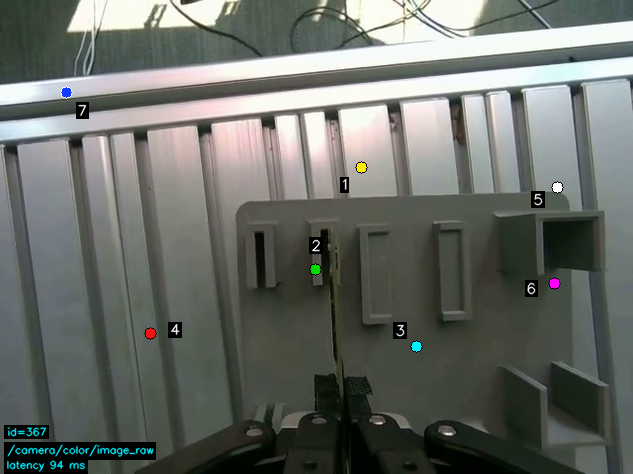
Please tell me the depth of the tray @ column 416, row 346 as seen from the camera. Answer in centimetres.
23.9

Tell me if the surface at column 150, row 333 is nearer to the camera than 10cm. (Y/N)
N.

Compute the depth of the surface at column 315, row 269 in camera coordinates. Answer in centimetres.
22.3

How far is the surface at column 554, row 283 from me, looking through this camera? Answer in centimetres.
24.2

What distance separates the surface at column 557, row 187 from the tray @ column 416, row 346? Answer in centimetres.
13.6

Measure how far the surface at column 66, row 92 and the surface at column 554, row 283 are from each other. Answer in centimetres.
32.3

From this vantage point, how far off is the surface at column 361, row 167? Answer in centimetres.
24.5

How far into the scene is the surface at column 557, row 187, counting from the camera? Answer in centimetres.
24.8

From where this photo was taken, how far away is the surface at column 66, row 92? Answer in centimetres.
23.7

